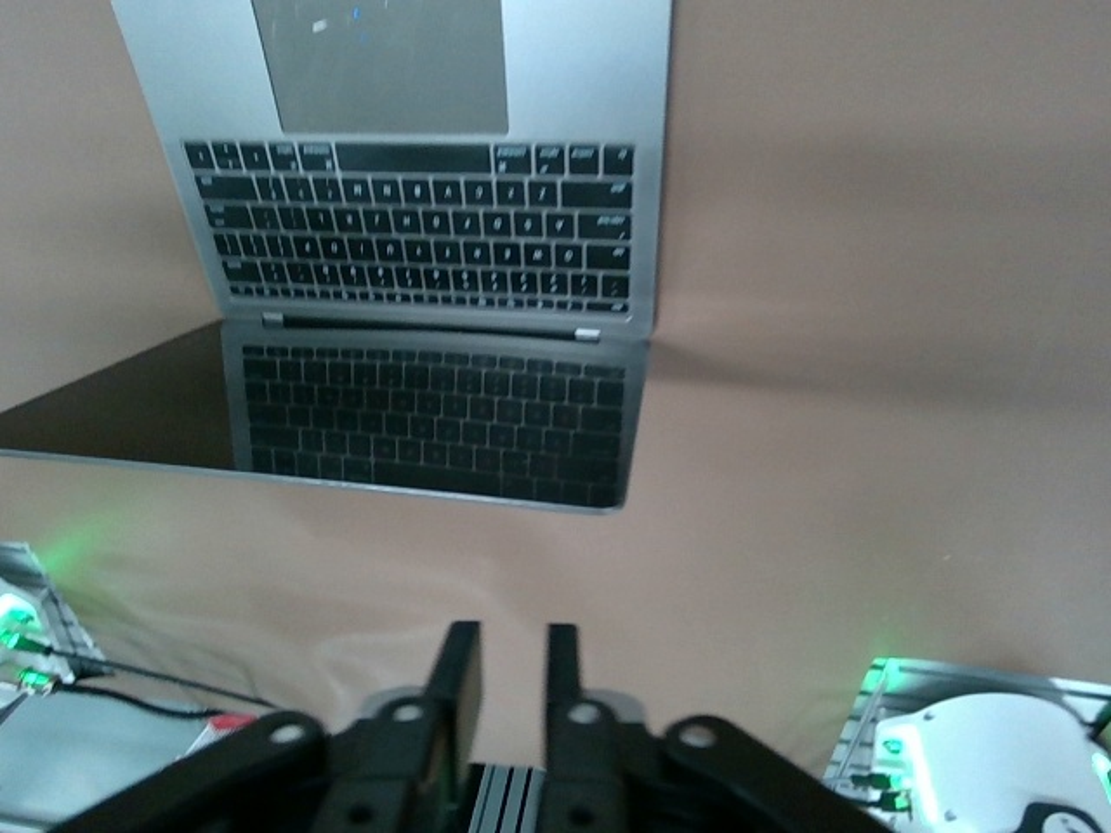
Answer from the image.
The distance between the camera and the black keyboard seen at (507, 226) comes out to 400mm.
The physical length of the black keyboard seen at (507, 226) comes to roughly 272mm.
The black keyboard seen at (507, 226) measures 99mm across.
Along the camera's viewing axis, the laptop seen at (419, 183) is 394mm out.
